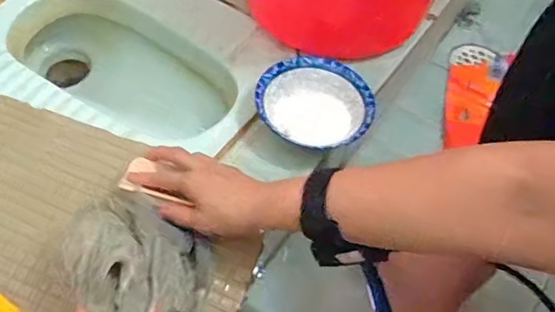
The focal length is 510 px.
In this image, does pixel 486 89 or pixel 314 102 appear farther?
pixel 486 89

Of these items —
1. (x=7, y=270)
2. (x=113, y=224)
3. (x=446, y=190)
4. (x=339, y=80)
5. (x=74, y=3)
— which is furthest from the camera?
(x=74, y=3)

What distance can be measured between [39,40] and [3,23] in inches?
4.62

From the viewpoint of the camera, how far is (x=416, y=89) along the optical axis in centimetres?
94.8

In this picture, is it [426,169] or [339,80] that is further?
[339,80]

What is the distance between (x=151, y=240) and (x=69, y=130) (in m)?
0.243

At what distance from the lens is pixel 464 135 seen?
838 millimetres

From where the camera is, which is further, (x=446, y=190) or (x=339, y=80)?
(x=339, y=80)

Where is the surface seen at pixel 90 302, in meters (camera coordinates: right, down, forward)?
(-0.157, 0.122, 0.415)

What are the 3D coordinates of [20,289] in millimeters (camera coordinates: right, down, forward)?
(-272, 142, 515)

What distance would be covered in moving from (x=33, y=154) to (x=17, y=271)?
152 mm

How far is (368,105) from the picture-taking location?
64.5 cm

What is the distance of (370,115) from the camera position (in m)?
0.631

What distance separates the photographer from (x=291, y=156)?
63.9 centimetres

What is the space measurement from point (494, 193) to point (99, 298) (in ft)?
1.025

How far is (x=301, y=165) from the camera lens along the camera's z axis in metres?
0.635

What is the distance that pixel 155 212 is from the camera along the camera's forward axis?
1.714 ft

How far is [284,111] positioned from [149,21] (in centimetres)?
29.0

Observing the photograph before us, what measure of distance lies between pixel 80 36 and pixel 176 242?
532mm

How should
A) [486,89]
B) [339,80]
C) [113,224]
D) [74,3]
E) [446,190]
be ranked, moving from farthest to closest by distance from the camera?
[486,89] → [74,3] → [339,80] → [113,224] → [446,190]

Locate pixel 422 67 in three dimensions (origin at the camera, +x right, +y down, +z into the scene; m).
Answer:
(0.248, -0.157, 0.925)

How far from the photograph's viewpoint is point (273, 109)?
664 millimetres

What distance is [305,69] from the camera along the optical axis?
669mm
